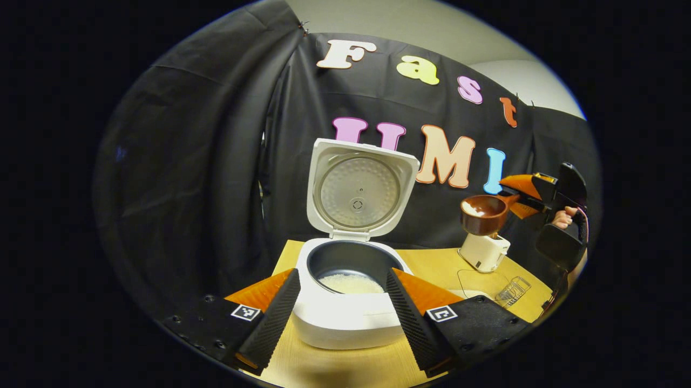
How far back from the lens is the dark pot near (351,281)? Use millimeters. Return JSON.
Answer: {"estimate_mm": 368}
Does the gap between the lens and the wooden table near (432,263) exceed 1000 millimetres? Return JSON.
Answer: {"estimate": false}
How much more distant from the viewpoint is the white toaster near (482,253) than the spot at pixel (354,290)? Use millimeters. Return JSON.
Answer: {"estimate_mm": 149}
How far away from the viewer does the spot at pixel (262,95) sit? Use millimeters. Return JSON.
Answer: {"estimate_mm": 488}
